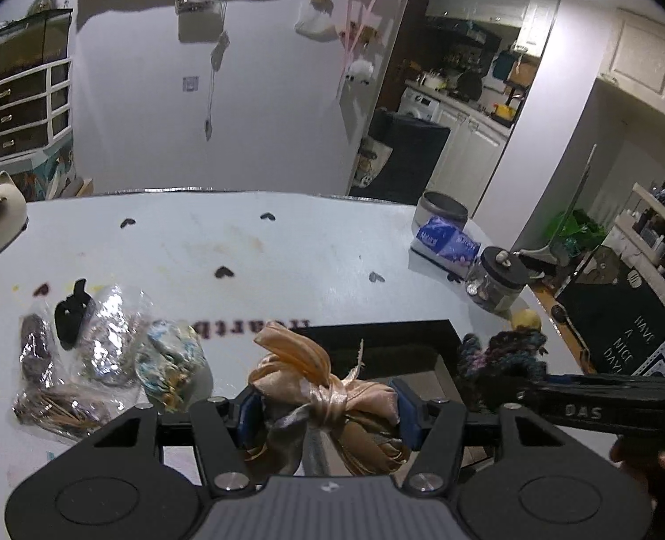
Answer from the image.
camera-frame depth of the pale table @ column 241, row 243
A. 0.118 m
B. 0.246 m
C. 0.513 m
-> C. 0.513 m
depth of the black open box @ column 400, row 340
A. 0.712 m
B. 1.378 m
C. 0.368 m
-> C. 0.368 m
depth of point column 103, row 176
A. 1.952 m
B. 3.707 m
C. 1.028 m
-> C. 1.028 m
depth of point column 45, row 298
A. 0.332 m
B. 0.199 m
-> A. 0.332 m
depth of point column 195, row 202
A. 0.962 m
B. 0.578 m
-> B. 0.578 m
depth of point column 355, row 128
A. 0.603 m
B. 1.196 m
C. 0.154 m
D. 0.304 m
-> B. 1.196 m
